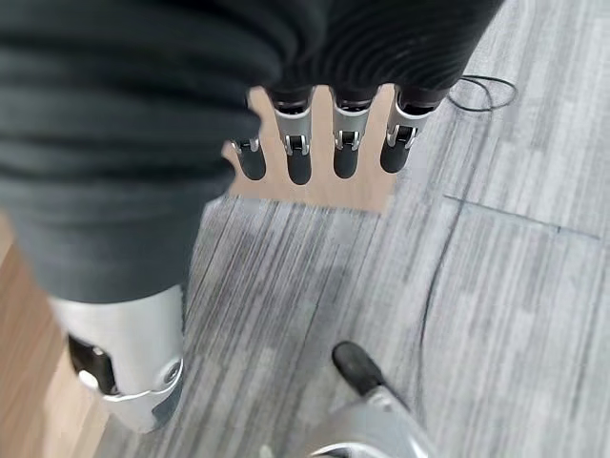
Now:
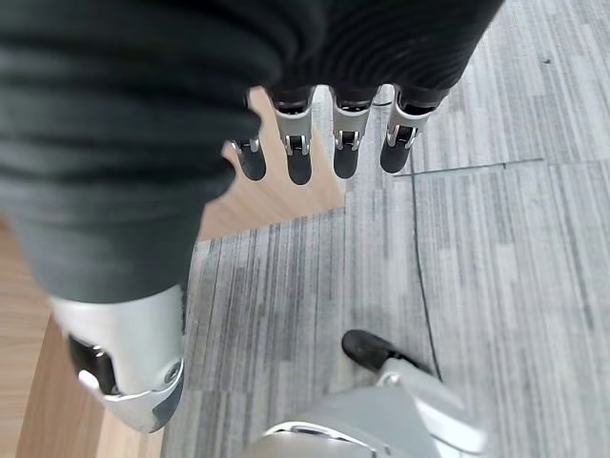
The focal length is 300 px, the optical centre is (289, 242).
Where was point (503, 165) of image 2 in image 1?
[558, 229]
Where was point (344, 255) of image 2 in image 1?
[363, 262]
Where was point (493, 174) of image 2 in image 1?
[544, 234]
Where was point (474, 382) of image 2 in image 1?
[444, 428]
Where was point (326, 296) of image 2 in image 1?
[331, 298]
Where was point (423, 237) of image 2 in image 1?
[451, 273]
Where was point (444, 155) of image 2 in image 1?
[505, 193]
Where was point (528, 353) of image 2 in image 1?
[504, 420]
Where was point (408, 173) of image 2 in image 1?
[459, 197]
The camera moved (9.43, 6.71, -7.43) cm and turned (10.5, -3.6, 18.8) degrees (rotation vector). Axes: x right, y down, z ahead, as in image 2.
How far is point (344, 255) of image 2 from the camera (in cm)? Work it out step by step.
Match in image 1: (363, 262)
Lens distortion: small
Without the rotation = (363, 262) rotated by (-10.5, 3.6, -18.8) degrees = (397, 289)
Disparity in x = 397 - 344 = 53 px
Pixels from centre = 397 - 289 = 108 px
Depth = (focal length * move right - pixels from centre * move ahead) / disparity = (300 * 9.43 - 108 * (-7.43)) / 53 = (2829 - (-802.44)) / 53 = 3631.44 / 53 = 68.5 cm
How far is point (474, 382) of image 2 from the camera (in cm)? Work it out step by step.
Match in image 1: (444, 428)
Lens distortion: small
Without the rotation = (444, 428) rotated by (-10.5, 3.6, -18.8) degrees = (563, 446)
Disparity in x = 563 - 474 = 89 px
Pixels from centre = 563 - 289 = 274 px
Depth = (focal length * move right - pixels from centre * move ahead) / disparity = (300 * 9.43 - 274 * (-7.43)) / 89 = (2829 - (-2035.82)) / 89 = 4864.82 / 89 = 54.7 cm
